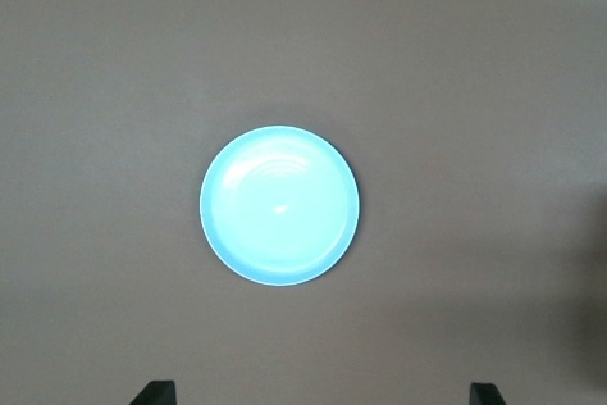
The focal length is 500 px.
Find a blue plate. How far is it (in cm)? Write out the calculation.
Location: (279, 204)
Opposite edges: (200, 205), (359, 205)
Apparent size = 359 - 200 = 159 px
Physical size ≈ 18.5 cm
Depth = focal length × physical size / apparent size = 500 × 18.5 / 159 = 58.2 cm
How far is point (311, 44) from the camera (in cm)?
58.4
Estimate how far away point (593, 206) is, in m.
0.59
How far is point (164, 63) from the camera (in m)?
0.59
